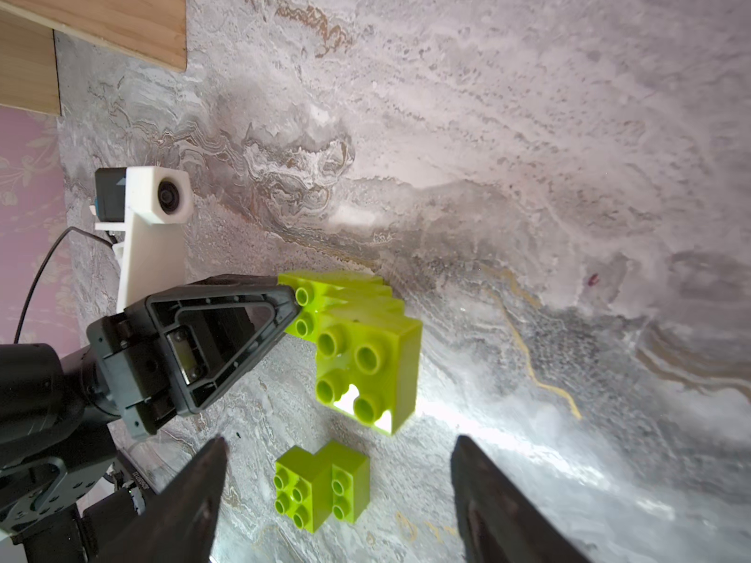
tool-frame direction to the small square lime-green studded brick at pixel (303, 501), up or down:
down
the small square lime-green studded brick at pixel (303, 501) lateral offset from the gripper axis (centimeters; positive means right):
-1.9
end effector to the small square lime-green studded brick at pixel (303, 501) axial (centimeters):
4.9
